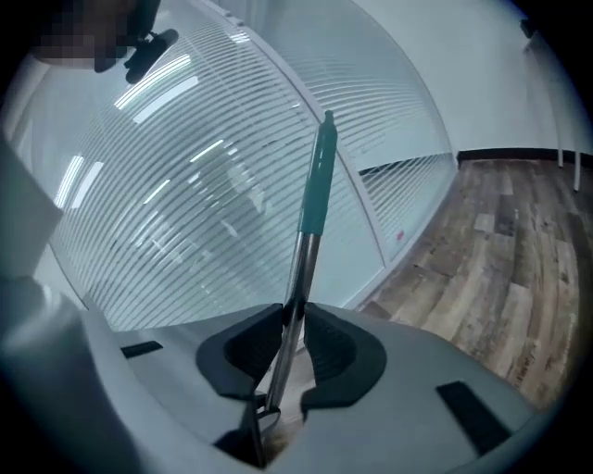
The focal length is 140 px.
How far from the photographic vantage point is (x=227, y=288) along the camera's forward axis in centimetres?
35.3

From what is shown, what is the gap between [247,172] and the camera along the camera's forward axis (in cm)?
31.6

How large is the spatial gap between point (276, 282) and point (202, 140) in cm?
42.7

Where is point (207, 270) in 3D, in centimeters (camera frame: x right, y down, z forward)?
(-23.6, 9.8, 32.9)

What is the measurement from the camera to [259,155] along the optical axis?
315 mm

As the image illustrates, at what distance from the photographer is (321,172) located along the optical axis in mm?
99

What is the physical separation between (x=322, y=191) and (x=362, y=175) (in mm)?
391

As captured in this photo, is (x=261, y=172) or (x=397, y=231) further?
(x=397, y=231)

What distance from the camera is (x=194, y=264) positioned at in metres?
0.32

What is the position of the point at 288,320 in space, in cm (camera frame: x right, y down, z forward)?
(-0.6, 7.0, 10.2)

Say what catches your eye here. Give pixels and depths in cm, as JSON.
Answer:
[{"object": "handle", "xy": [299, 277], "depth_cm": 10.1}, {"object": "teal grip", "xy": [315, 190], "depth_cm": 9.9}]

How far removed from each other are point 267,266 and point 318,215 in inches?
12.19

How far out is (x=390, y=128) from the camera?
0.41 meters

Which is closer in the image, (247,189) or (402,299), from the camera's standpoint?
(247,189)

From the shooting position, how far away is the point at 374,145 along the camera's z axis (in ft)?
1.30

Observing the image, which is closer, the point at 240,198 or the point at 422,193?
the point at 240,198

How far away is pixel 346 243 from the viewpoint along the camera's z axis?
0.43m

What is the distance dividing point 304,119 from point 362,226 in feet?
1.22
